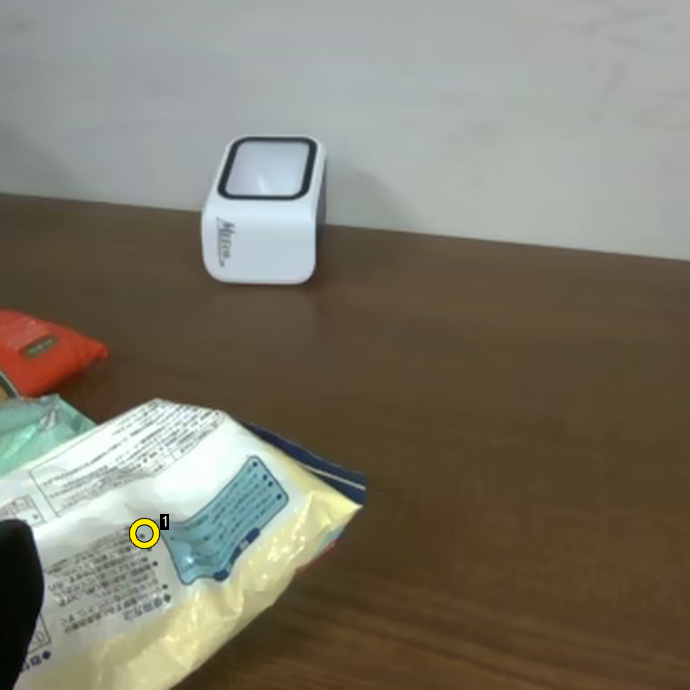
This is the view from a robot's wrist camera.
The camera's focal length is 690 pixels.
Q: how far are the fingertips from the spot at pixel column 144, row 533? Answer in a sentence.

The spot at pixel column 144, row 533 sits 205 millimetres from the gripper's fingertips.

